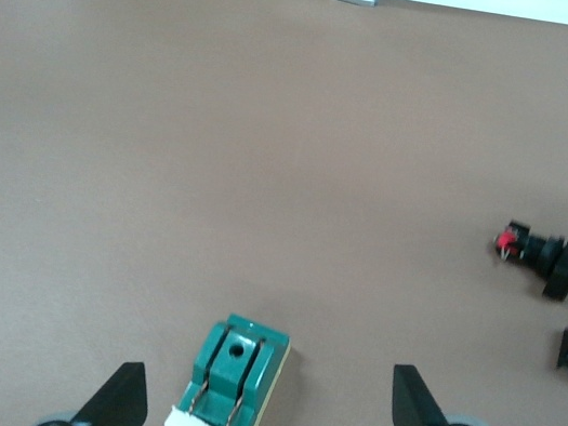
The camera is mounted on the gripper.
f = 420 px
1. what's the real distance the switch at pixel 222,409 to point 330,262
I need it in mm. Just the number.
141
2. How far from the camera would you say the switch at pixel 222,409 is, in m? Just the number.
0.235
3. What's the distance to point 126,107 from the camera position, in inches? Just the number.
17.8
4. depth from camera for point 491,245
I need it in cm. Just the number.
33.7
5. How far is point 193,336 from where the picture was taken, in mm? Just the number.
296
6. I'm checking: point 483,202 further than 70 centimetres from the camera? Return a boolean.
false
